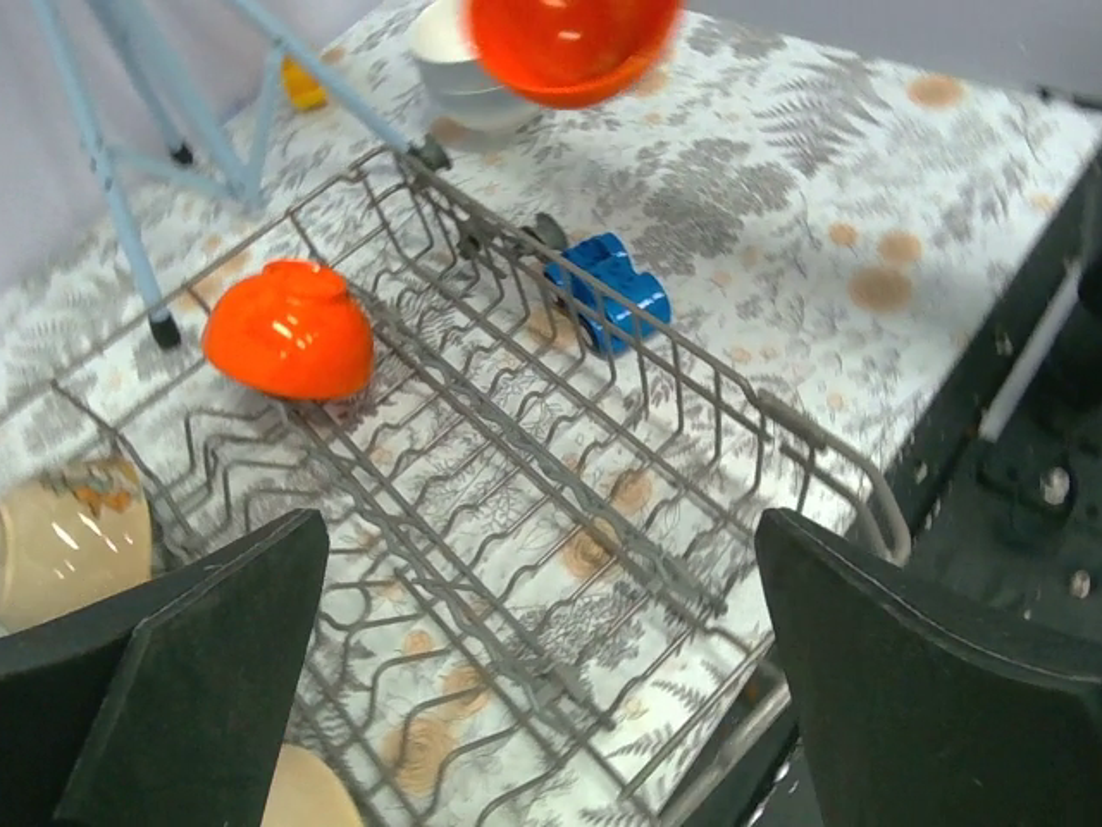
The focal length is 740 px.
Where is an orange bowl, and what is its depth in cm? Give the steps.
Pixel: (286, 335)
Endpoints: (205, 330), (371, 330)
Size in the image = 371 - 205 = 166 px
Physical size ~ 10.1 cm
Depth = focal length * physical size / size in the image = 740 * 10.1 / 166 = 45.0 cm
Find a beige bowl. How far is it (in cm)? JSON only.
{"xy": [62, 538], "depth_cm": 38.7}
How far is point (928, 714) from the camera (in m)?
0.08
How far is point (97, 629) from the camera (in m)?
0.08
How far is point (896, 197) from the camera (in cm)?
53.6
